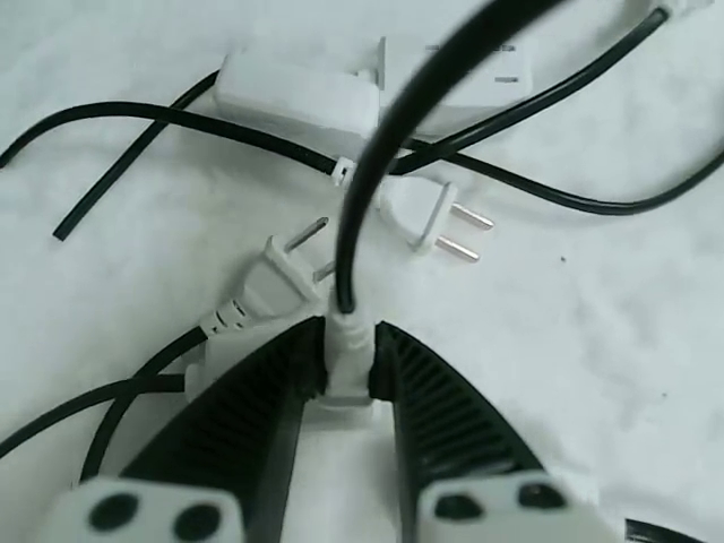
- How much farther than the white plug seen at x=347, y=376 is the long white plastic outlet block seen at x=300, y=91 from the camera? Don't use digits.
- three centimetres
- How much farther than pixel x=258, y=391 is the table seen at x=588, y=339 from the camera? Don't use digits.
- five centimetres
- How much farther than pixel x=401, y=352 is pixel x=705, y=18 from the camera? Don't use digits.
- six centimetres
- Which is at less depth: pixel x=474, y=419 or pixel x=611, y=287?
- pixel x=474, y=419
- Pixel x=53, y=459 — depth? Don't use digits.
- sixteen centimetres
